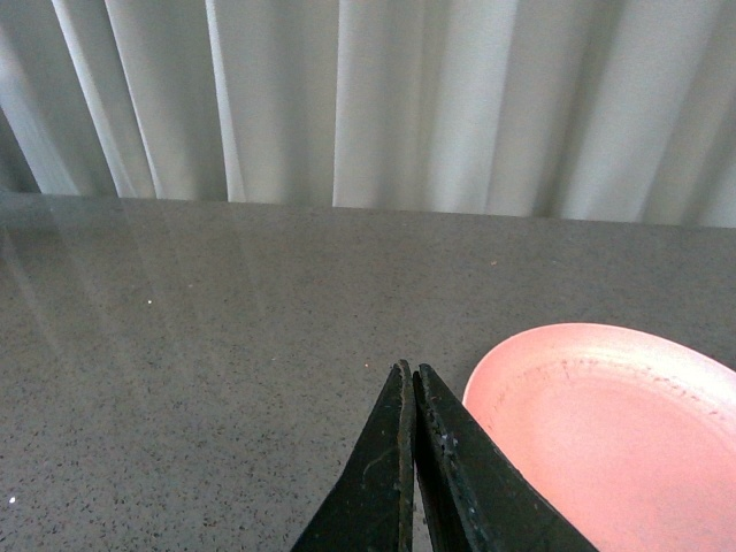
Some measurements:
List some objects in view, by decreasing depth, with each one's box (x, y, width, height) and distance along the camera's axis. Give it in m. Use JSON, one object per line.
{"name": "white curtain", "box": [0, 0, 736, 227], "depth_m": 0.539}
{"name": "pink plate", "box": [463, 323, 273, 229], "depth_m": 0.321}

